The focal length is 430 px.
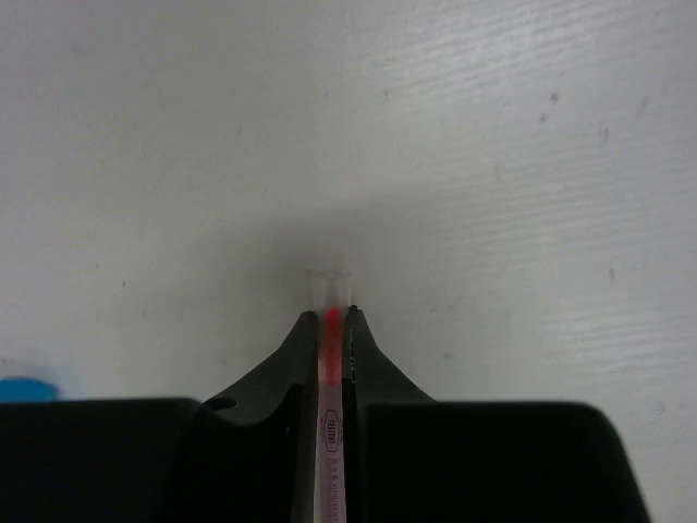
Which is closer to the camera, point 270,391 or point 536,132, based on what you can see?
point 270,391

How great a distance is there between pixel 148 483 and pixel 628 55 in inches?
6.05

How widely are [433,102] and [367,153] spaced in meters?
0.025

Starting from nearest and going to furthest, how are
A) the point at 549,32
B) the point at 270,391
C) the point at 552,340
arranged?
1. the point at 270,391
2. the point at 549,32
3. the point at 552,340

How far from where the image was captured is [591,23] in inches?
4.84

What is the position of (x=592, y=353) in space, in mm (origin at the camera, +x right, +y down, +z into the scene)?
(82, 30, 145)

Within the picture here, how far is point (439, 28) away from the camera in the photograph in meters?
0.128

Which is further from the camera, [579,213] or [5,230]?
[5,230]

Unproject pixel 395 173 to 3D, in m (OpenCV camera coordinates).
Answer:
(0.015, -0.029, 0.139)

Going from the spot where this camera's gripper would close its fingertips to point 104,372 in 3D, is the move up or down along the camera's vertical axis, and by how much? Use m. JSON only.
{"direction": "down", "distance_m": 0.023}

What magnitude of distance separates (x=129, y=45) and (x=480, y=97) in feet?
0.375

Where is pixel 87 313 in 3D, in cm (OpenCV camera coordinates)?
(-10.1, 1.9, 16.4)

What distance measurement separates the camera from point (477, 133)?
0.133 m

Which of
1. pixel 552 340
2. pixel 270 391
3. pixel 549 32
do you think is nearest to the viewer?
pixel 270 391

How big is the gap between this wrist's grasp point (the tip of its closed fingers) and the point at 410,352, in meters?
0.029

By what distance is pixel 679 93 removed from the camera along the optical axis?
0.124 metres

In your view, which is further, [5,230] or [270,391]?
[5,230]

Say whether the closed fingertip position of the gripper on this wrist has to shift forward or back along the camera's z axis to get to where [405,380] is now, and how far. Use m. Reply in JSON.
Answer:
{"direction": "back", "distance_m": 0.063}

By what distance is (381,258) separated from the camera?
0.146 metres

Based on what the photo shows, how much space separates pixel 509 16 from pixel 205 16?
9.3 cm

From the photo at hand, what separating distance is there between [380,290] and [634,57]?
103 millimetres

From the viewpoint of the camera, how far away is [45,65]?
144 millimetres

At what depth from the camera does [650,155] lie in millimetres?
129

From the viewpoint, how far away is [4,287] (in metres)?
0.166

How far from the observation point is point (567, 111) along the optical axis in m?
0.129

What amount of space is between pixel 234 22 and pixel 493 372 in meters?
0.144

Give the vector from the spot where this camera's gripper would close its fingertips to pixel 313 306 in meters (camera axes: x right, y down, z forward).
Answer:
(-0.008, -0.004, 0.003)
